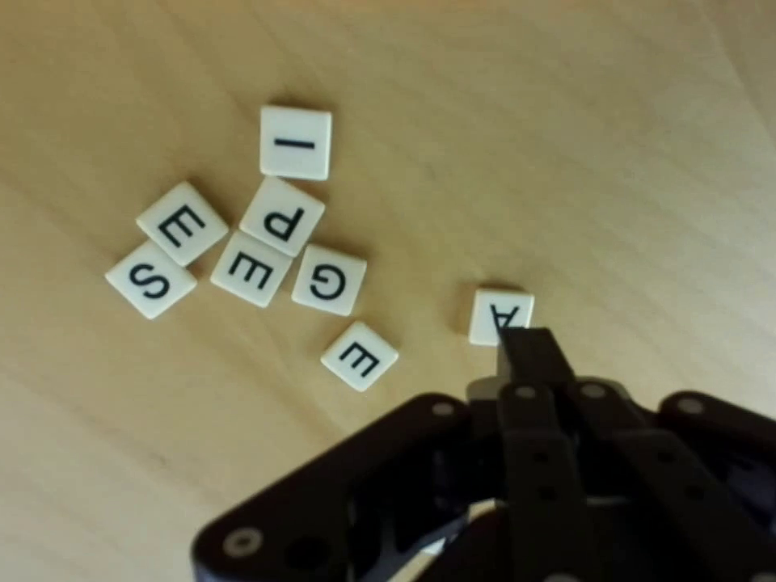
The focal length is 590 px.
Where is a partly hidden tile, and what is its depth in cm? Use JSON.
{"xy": [150, 280], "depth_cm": 17.4}
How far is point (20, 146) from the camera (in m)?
0.162
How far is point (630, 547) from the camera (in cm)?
8.7
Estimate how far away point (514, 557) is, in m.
0.074
